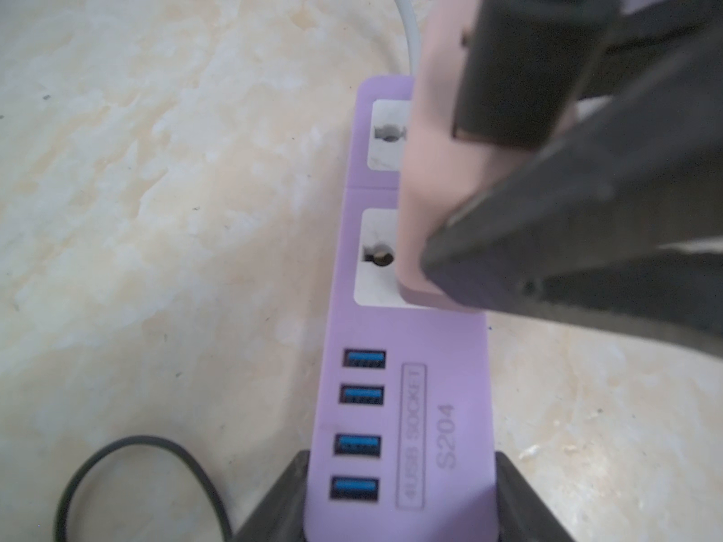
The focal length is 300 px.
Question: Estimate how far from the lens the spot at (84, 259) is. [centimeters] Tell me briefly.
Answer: Around 13.6 centimetres.

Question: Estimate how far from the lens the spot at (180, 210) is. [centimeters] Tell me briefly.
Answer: Approximately 14.2 centimetres.

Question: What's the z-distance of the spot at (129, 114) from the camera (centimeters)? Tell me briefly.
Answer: Depth: 16.6 centimetres.

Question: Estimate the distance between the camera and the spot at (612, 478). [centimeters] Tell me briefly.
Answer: Somewhere near 9.3 centimetres.

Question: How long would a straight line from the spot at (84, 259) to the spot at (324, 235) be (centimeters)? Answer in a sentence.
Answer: My estimate is 10.0 centimetres.

